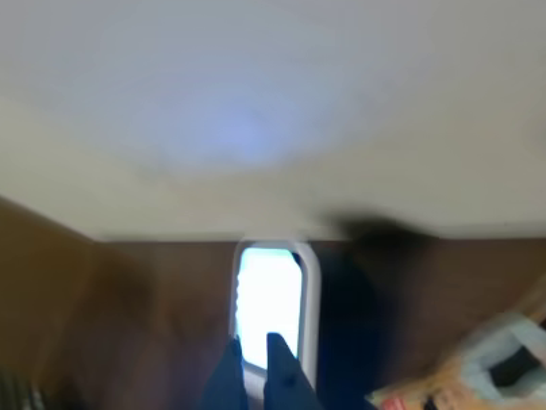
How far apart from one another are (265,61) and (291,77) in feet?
0.046

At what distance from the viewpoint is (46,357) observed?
854mm

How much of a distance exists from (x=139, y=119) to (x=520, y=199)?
241mm

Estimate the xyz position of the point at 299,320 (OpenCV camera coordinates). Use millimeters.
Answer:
(15, 70, 269)

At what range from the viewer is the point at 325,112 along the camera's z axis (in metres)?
0.219

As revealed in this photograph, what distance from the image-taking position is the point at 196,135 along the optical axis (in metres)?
0.302

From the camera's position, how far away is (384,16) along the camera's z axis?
0.152 metres

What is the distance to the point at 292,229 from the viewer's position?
41.0 centimetres

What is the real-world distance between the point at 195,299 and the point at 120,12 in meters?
0.381

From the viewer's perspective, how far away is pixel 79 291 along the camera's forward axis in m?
0.892

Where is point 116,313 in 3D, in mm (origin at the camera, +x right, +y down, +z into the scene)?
(-251, 173, 684)

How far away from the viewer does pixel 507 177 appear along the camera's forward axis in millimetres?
219

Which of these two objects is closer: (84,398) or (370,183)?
(370,183)

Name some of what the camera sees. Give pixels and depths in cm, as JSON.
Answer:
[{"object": "scanner", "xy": [272, 298], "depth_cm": 29.1}, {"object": "packet", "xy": [529, 386], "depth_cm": 23.7}]

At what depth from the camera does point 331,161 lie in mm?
262

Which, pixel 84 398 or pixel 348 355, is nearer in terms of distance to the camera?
pixel 348 355

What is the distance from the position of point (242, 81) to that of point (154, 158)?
6.85 inches

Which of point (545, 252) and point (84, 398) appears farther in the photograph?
point (84, 398)
